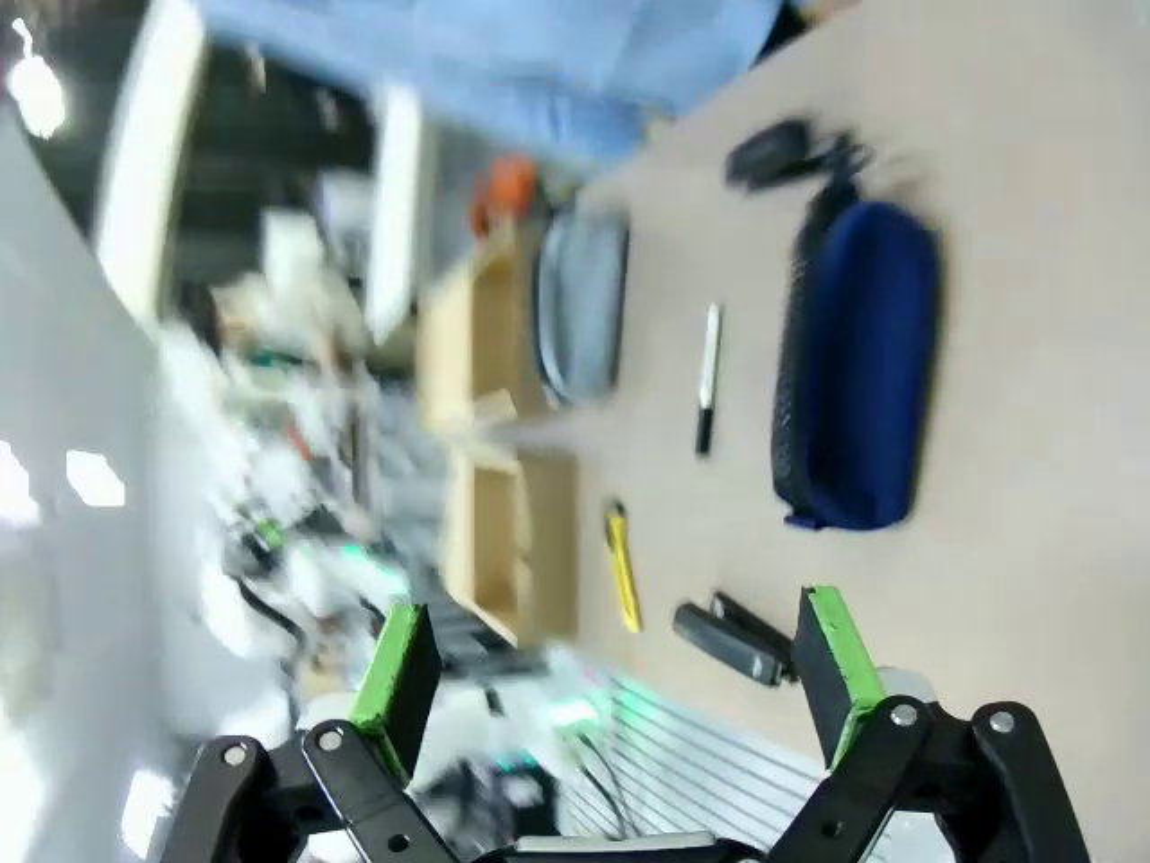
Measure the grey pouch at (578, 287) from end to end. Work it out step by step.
Actual size ≈ 22.2 cm
Edge pixels: (569, 403), (584, 212)
Size in pixels = √((584 − 569)² + (403 − 212)²) = 192 px
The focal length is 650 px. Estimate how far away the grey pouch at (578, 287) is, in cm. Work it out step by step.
Distance from the camera = focal length × actual size / size in pixels = 650 × 22.2 / 192 = 75.2 cm
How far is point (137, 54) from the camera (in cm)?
385.3
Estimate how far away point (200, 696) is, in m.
4.711
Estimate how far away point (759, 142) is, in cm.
46.5
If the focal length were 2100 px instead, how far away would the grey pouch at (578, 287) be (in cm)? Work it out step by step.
Distance from the camera = focal length × actual size / size in pixels = 2100 × 22.2 / 192 = 242.8 cm
